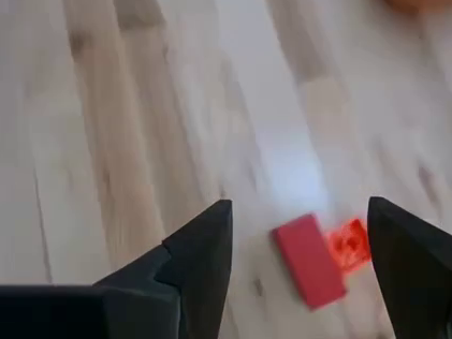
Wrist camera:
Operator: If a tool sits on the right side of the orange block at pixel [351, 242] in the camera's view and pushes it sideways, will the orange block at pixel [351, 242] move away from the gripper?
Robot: no
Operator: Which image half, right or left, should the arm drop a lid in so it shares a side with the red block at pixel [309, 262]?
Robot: right
